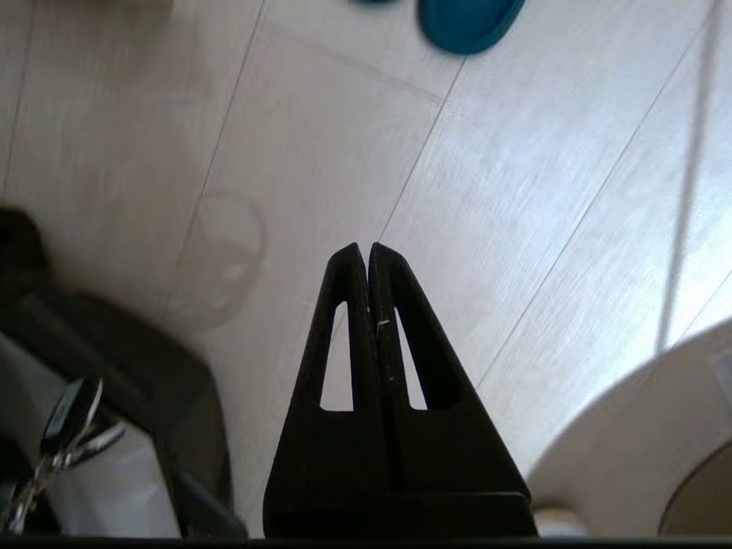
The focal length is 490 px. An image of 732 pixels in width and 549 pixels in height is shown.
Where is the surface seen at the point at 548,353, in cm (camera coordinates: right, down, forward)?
(24.1, 10.5, 67.3)

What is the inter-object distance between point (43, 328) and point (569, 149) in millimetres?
559

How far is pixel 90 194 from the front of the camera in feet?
1.755

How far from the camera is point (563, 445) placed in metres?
0.718

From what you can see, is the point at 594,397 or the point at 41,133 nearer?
the point at 41,133

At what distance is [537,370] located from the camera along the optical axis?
0.675m

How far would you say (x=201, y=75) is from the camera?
0.507 meters

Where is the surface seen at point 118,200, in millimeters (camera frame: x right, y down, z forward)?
(-284, -85, 542)

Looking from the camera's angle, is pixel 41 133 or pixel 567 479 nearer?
pixel 41 133

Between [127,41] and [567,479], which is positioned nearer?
[127,41]

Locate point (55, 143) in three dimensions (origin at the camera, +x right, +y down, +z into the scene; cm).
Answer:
(-34.1, -14.4, 51.1)

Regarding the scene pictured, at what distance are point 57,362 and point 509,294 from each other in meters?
0.503

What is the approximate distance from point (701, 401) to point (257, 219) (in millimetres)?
656

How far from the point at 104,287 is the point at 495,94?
50.6 centimetres

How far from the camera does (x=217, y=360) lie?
2.020ft

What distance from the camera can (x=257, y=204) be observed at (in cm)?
56.5

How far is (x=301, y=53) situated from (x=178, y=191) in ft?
0.666

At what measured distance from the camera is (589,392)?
2.276 ft

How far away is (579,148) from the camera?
1.928 feet

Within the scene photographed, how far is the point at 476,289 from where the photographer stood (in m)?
0.630

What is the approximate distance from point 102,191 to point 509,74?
1.548ft
